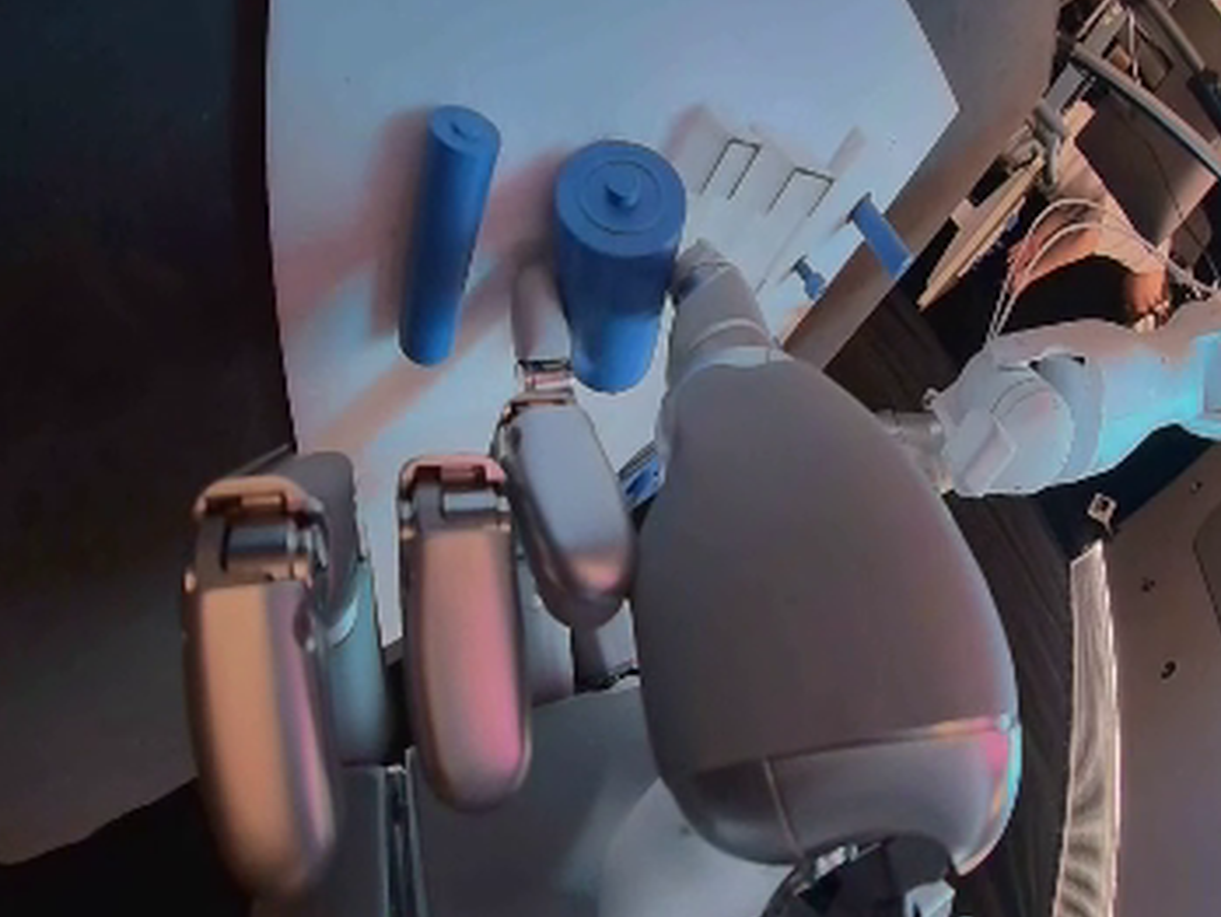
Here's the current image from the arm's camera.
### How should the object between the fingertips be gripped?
Pinch it gently by its sides.

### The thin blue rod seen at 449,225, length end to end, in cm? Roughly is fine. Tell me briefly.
Approximately 5cm.

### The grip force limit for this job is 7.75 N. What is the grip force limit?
7.75 N

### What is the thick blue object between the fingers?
It is a thick blue cylinder with a small knob on its end.

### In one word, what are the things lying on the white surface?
Parts

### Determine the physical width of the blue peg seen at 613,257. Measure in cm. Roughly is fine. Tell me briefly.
3cm, roughly.

